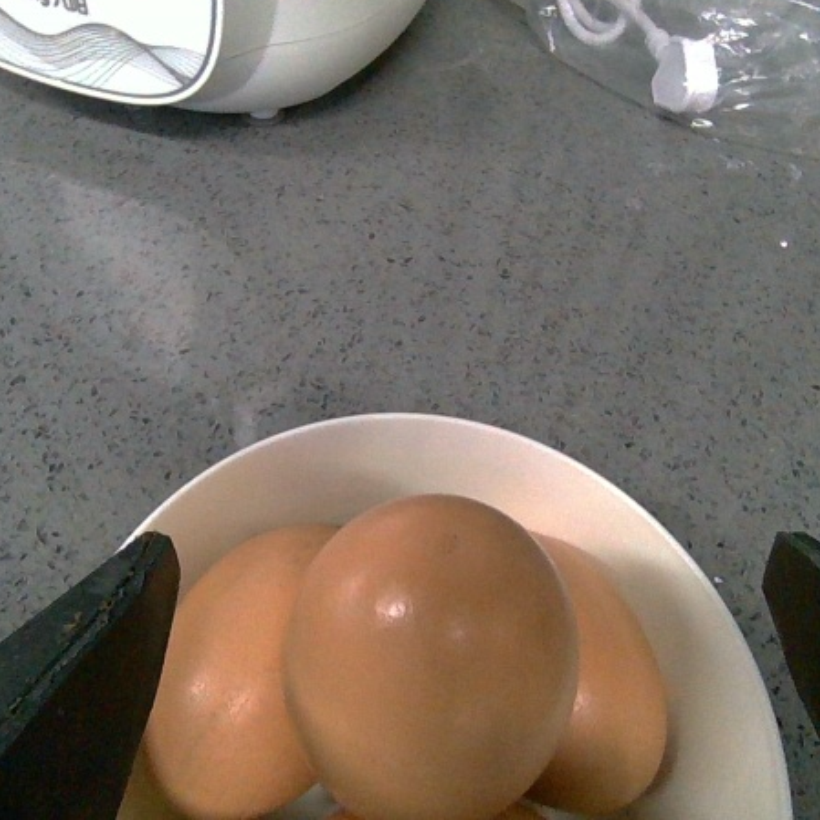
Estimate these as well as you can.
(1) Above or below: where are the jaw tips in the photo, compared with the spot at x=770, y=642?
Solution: Above.
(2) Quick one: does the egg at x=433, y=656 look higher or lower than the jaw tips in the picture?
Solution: Lower.
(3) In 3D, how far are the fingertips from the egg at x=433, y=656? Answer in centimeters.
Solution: 1.7 cm.
